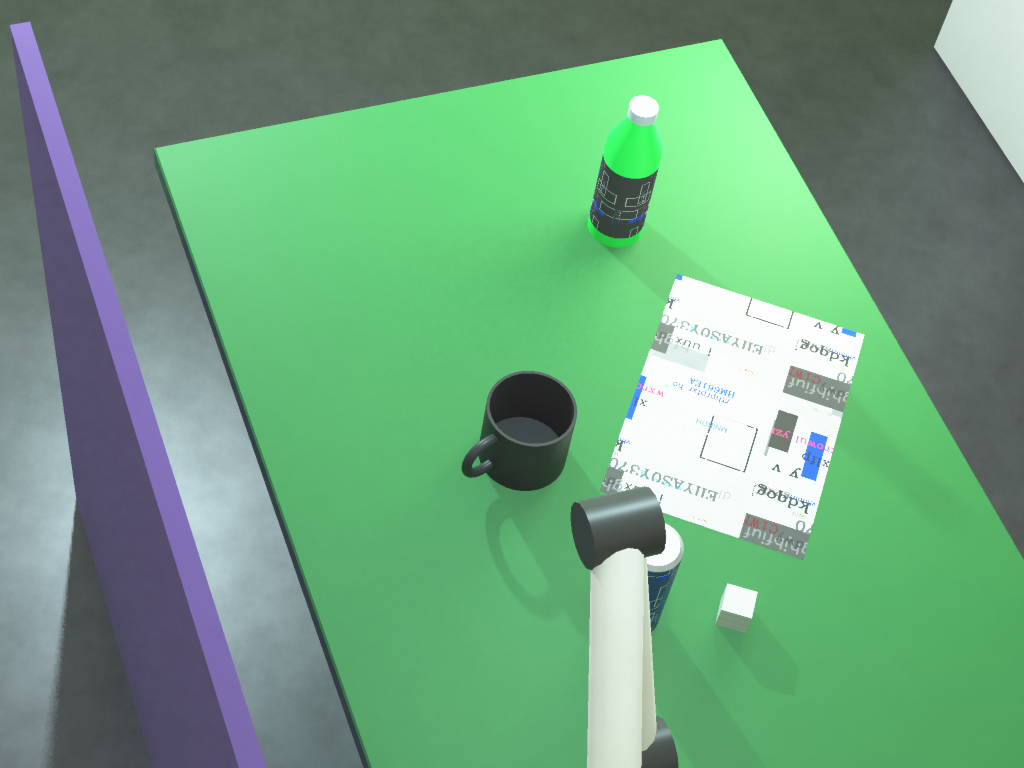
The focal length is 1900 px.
Prompt: Hey, which is nearer the camera, the bottle @ x=627, y=176 or the surface at x=817, y=162? Format: JSON
Response: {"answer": "bottle @ x=627, y=176"}

Prompt: How far into the scene is the block @ x=736, y=608, counting from the camera, in feet? Format: JSON
Response: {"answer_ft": 5.9}

Prompt: How far away does the mug @ x=525, y=421 sit from the point where this was shot, in feet? Format: JSON
Response: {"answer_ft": 6.3}

Prompt: What is the depth value of the surface at x=119, y=78, in feet? Format: JSON
Response: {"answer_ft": 10.0}

Prompt: Depth reading at the surface at x=645, y=156, in feet? Format: JSON
Response: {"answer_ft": 6.4}

